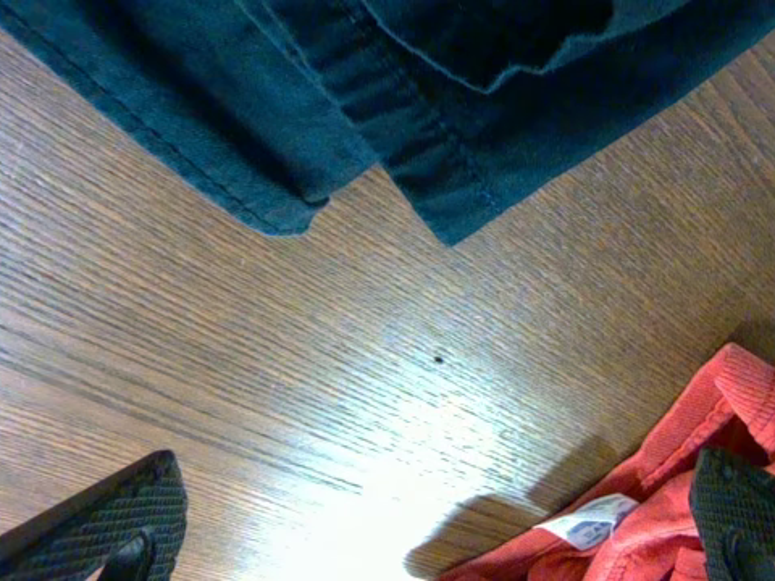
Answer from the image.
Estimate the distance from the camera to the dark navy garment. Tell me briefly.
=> The dark navy garment sits 9.0cm from the camera.
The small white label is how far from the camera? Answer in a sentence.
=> The range from the camera to the small white label is 20.3cm.
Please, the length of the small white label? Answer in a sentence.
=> Taking its longest dimension, the small white label measures about 3.3cm.
